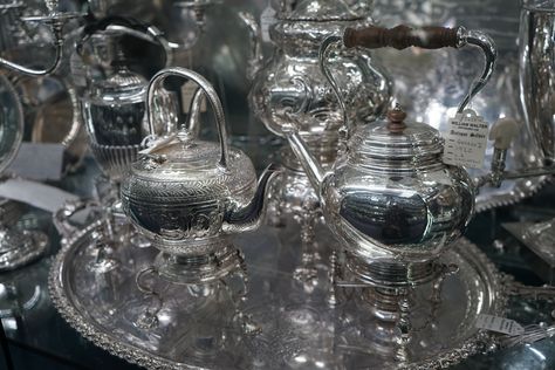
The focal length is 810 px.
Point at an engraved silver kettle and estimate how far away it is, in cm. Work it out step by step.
Position in the image: (192, 183)
Endpoints: (176, 68), (201, 253)
Apparent size = √((201 - 176)² + (253 - 68)²) = 187 px
Physical size ≈ 19.6 cm
Distance = focal length × physical size / apparent size = 810 × 19.6 / 187 = 84.9 cm
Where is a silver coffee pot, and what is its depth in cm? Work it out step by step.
Position in the image: (399, 173)
Endpoints: (378, 281), (425, 28)
Apparent size = √((425 - 378)² + (281 - 28)²) = 257 px
Physical size ≈ 25.6 cm
Distance = focal length × physical size / apparent size = 810 × 25.6 / 257 = 80.7 cm
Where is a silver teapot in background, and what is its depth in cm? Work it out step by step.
Position in the image: (116, 97)
Endpoints: (112, 21), (121, 180)
Apparent size = √((121 - 112)² + (180 - 21)²) = 159 px
Physical size ≈ 21.1 cm
Distance = focal length × physical size / apparent size = 810 × 21.1 / 159 = 107.5 cm
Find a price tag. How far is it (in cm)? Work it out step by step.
Position in the image: (466, 141)
Endpoints: (464, 166), (470, 109)
Apparent size = √((470 - 464)² + (166 - 109)²) = 57 px
Physical size ≈ 5.8 cm
Distance = focal length × physical size / apparent size = 810 × 5.8 / 57 = 82.4 cm
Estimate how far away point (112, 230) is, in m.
1.10
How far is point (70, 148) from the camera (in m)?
1.34
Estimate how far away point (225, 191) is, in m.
0.85
